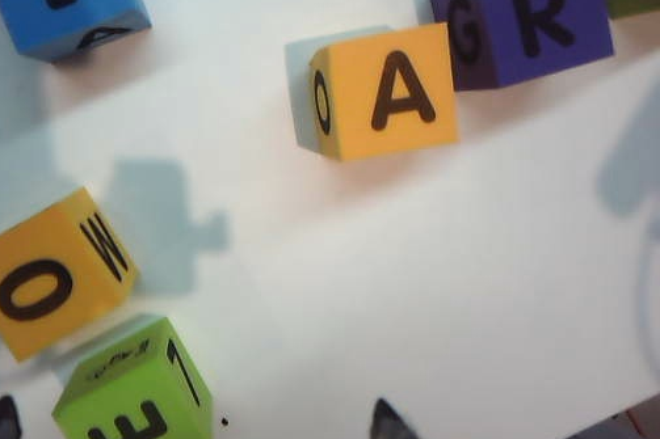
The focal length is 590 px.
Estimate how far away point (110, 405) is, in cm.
25.1
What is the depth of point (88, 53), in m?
0.280
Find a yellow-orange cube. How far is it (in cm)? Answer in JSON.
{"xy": [58, 269], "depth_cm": 24.3}
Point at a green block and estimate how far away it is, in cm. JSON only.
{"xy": [133, 406], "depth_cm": 25.2}
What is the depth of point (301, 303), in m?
0.304
